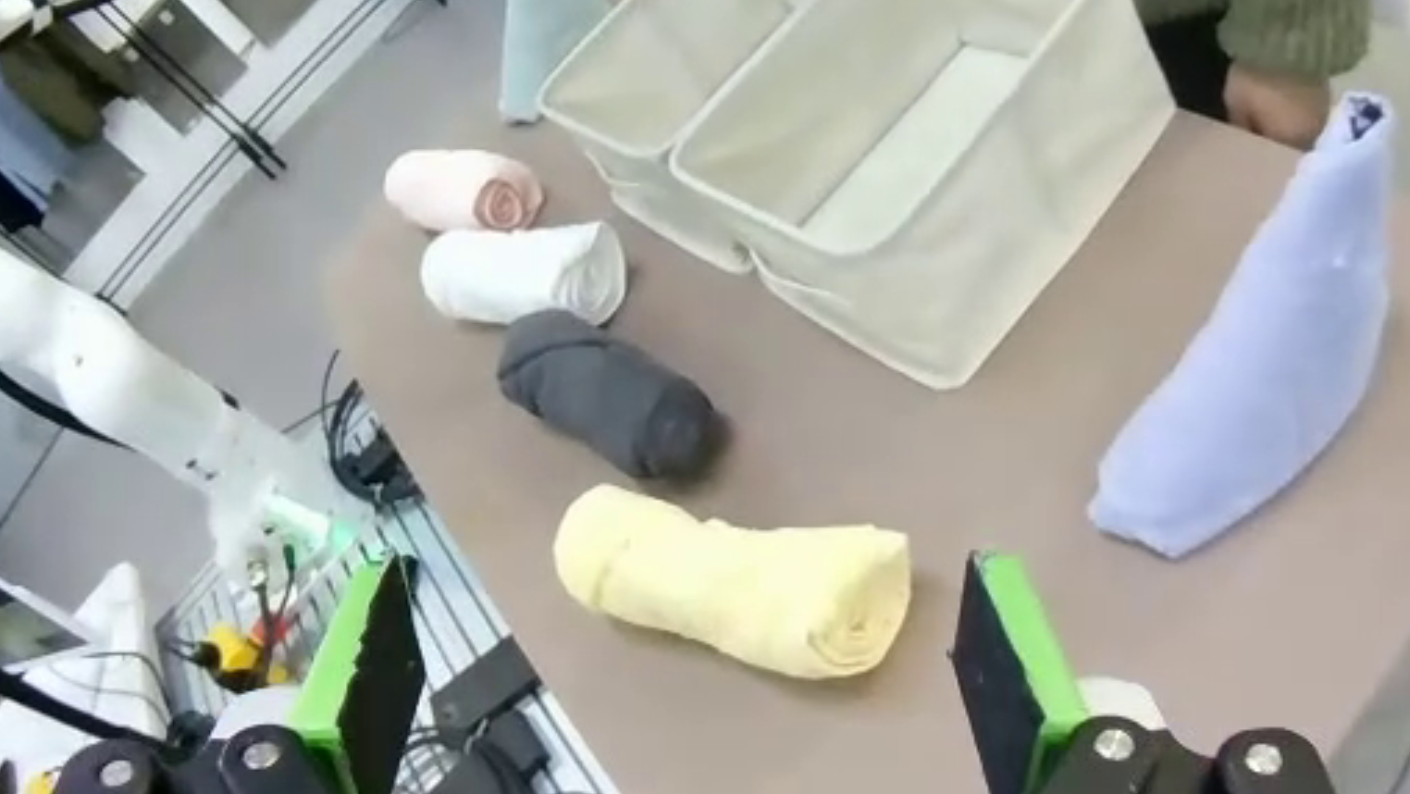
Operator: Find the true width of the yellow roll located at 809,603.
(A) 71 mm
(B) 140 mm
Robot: A
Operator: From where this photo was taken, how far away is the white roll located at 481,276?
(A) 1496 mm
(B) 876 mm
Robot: B
